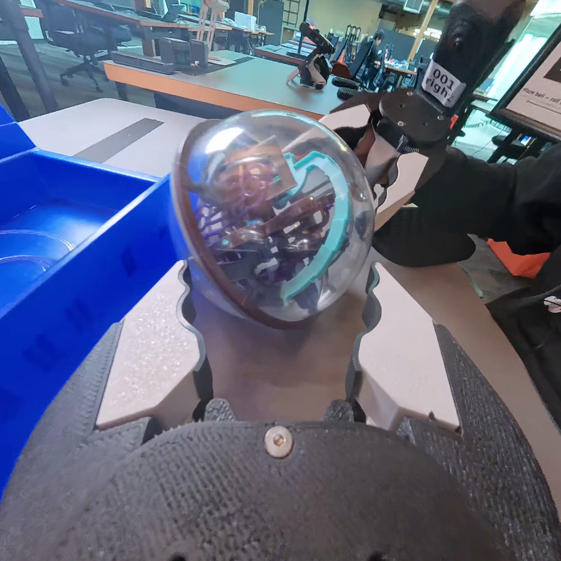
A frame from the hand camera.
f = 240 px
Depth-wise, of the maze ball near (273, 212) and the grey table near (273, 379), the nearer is the maze ball.
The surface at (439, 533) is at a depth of 1.5 inches.
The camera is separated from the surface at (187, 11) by 175.3 inches.
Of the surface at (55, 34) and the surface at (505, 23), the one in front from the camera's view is the surface at (505, 23).
